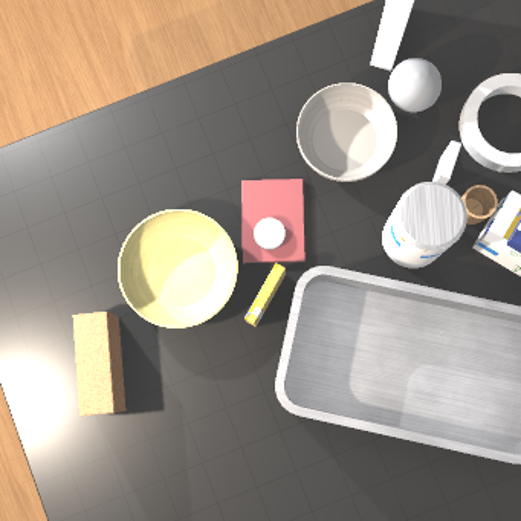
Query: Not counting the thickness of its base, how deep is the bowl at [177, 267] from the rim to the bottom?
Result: 0.03 m
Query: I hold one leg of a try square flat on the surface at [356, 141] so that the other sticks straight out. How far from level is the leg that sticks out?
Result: 90°
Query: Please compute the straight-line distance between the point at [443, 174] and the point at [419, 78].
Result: 0.11 m
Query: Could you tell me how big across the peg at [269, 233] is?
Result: 0.03 m
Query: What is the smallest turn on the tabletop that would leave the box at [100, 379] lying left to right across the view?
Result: 84°
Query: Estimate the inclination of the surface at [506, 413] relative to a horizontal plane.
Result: 0°
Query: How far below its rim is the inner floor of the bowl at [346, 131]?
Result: 0.03 m
